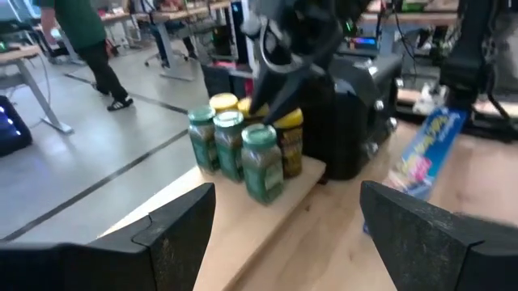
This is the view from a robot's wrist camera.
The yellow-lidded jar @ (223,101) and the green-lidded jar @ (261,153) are fourteen centimetres apart.
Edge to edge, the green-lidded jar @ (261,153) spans six centimetres.
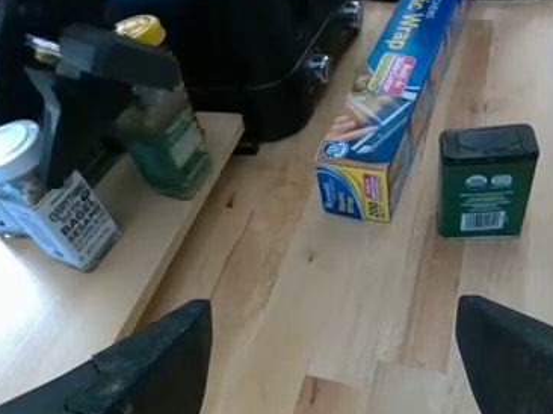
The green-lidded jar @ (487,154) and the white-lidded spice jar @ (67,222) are twenty-eight centimetres apart.
